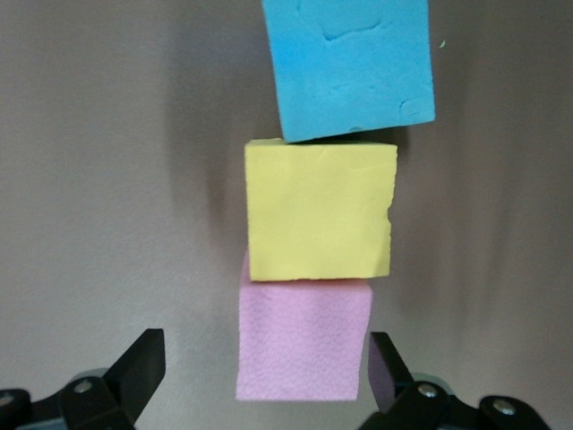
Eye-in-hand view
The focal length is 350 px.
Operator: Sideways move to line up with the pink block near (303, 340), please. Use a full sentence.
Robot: With respect to the gripper tips, the lateral displacement of the pink block near (303, 340) is 1.7 centimeters to the right.
